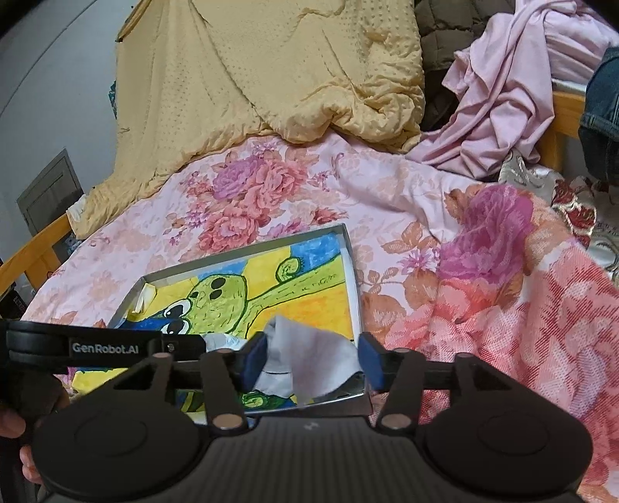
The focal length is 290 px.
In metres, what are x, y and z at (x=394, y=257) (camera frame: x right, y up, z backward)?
(0.094, 0.013, -0.321)

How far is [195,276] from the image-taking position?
0.42 metres

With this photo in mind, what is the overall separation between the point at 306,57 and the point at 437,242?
2.246 feet

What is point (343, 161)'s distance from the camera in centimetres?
48.7

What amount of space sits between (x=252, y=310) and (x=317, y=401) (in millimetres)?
185

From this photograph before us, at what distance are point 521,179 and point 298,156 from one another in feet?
1.45

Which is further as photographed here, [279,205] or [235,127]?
[235,127]

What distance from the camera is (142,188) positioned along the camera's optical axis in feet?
2.31

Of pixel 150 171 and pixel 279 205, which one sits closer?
pixel 279 205

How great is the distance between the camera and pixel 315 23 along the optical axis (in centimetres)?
63.1

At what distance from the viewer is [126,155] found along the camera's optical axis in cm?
86.9

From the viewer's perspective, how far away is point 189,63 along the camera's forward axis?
69.5 centimetres

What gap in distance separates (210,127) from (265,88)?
0.592 ft

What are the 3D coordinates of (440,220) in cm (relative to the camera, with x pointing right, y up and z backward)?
(14.8, 5.7, -30.7)

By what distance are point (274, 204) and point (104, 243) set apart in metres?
0.41

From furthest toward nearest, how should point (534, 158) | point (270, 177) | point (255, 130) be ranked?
point (255, 130)
point (270, 177)
point (534, 158)

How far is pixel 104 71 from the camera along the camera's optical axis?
854 mm

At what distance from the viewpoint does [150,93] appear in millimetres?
811

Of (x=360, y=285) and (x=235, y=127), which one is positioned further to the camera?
(x=235, y=127)

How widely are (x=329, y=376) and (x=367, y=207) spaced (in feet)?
1.01

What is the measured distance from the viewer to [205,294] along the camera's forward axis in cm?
38.7

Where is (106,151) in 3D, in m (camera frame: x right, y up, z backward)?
(-1.051, 0.602, -1.100)

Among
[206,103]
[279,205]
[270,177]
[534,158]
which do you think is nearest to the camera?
[534,158]
